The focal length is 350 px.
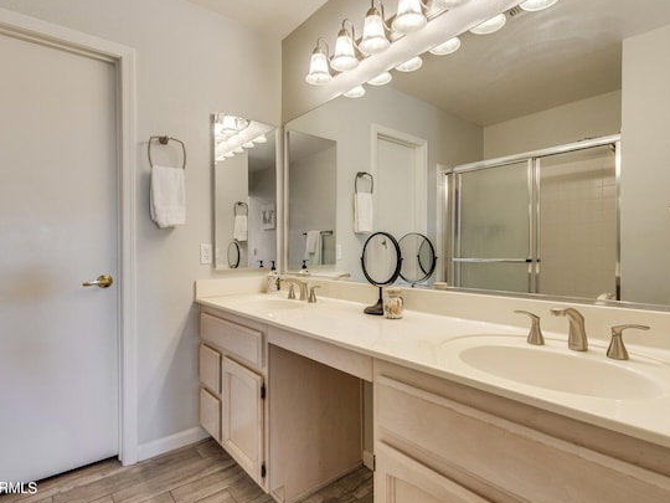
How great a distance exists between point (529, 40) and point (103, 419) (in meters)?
2.51

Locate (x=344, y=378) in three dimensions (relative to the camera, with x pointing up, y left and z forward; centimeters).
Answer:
(-61, -5, 170)

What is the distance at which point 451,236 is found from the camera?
1440 mm

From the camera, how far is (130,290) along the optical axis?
71.5 inches

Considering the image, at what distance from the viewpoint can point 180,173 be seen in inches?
74.7

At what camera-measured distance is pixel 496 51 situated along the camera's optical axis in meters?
1.29

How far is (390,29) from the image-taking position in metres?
1.63

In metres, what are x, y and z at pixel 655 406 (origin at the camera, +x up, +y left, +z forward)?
(-0.27, -0.56, 0.60)

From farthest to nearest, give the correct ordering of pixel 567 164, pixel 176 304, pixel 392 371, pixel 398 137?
pixel 176 304 → pixel 398 137 → pixel 567 164 → pixel 392 371

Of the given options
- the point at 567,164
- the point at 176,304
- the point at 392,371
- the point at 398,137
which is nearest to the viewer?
the point at 392,371

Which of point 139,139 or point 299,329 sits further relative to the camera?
point 139,139

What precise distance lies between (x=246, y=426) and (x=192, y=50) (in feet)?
6.51

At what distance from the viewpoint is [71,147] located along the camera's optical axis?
5.70 feet

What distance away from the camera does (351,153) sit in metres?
1.91

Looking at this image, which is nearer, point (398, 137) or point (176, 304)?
point (398, 137)

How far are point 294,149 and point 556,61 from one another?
151cm

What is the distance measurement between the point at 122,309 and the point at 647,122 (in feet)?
7.31

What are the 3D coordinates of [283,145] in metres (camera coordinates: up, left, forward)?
(0.71, 0.34, 2.39)

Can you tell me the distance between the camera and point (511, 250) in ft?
4.12

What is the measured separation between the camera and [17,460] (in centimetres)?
164

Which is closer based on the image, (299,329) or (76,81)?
(299,329)

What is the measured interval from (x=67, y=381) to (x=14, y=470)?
391 mm

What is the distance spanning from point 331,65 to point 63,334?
74.3 inches
